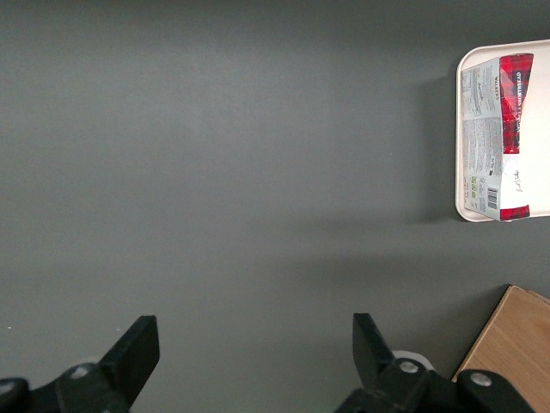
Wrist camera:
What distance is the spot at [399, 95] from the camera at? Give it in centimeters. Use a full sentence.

The estimated depth of the spot at [399, 95] from the camera is 50.8 cm.

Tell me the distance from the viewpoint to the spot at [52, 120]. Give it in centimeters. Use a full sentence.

The camera is separated from the spot at [52, 120] by 52.7 cm.

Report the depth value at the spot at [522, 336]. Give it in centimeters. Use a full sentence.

The estimated depth of the spot at [522, 336] from the camera is 49.9 cm.

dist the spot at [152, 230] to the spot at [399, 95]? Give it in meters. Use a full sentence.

The 3D distance between the spot at [152, 230] and the spot at [399, 95] comes to 0.450 m.

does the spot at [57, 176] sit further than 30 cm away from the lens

yes

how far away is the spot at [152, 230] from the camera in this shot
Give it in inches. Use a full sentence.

The camera is separated from the spot at [152, 230] by 22.0 in.

